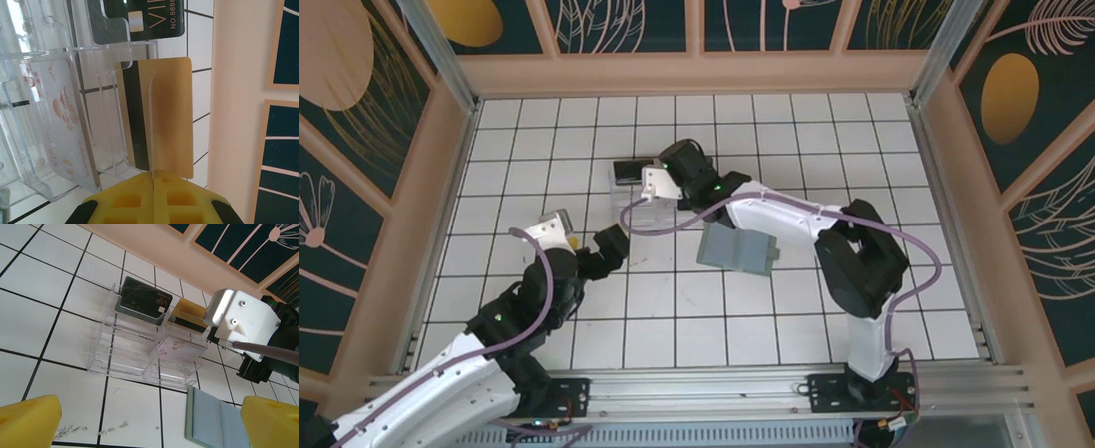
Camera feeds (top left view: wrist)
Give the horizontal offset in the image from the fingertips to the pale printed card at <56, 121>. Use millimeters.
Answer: For the pale printed card at <56, 121>: 63 millimeters left.
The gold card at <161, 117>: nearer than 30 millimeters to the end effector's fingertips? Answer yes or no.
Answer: No.
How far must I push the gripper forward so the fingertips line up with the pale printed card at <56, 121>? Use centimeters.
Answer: Still 3.8 centimeters.
